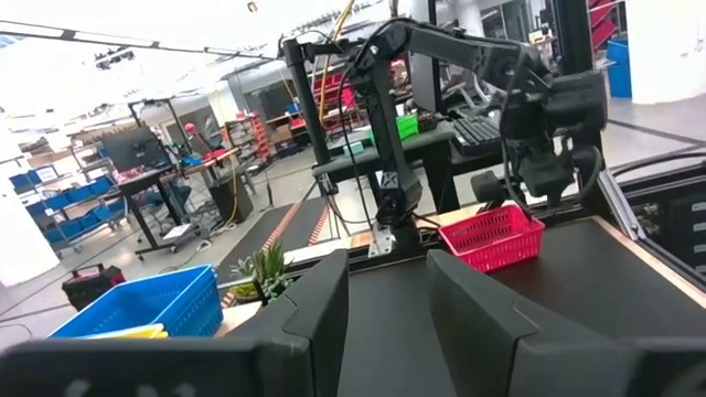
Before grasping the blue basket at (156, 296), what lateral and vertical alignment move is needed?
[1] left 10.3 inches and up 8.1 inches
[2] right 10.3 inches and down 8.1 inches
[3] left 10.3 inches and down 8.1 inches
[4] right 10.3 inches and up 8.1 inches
3

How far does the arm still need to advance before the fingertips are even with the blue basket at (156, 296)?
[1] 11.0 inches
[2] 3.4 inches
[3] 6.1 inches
1

